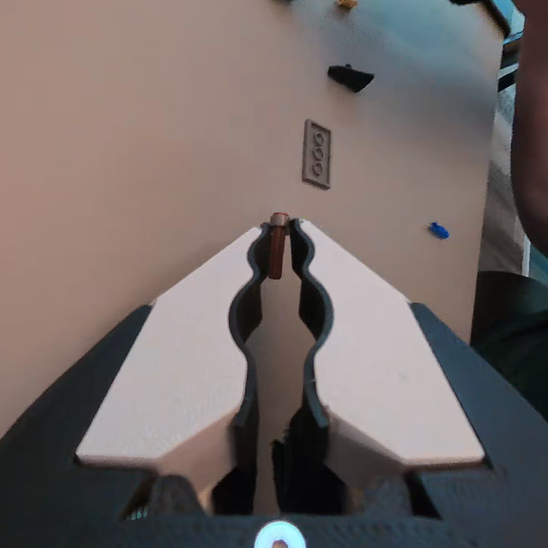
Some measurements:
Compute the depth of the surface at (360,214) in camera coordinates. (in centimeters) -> 21.2 cm
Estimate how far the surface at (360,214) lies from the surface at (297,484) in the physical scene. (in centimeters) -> 13.0 cm
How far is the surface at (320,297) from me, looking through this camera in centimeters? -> 9.8 cm
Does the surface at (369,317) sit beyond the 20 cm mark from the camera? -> no
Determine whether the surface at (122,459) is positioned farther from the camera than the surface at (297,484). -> no
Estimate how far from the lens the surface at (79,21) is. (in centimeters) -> 14.5 cm
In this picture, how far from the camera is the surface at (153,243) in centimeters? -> 14.8 cm
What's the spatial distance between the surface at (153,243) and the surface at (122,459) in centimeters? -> 9.5 cm
